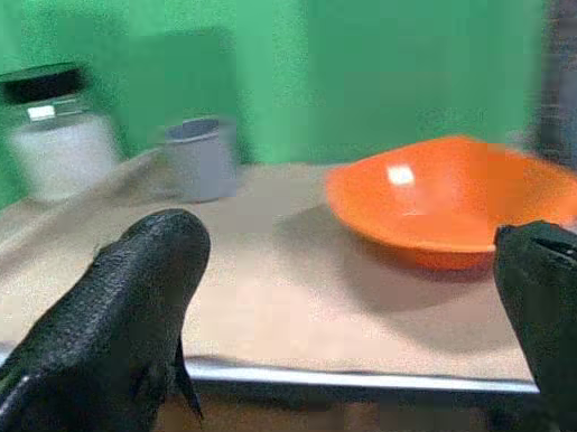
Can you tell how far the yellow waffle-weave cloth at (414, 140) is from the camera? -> I can't answer that: there isn't a yellow waffle-weave cloth in the photo.
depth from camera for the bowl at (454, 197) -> Roughly 43.6 centimetres
